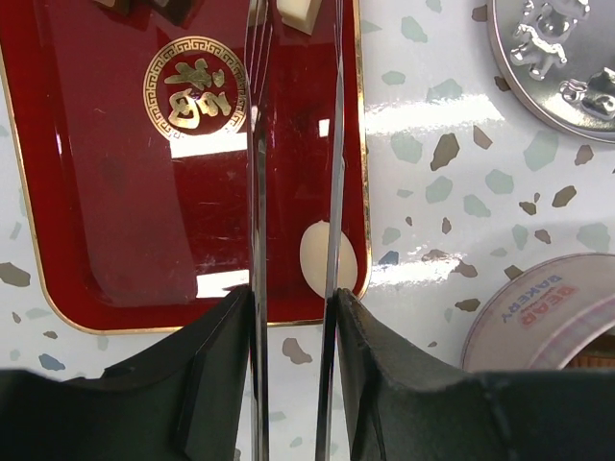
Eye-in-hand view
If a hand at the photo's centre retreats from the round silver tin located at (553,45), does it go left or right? Left.
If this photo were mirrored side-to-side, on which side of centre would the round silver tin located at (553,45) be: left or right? Left.
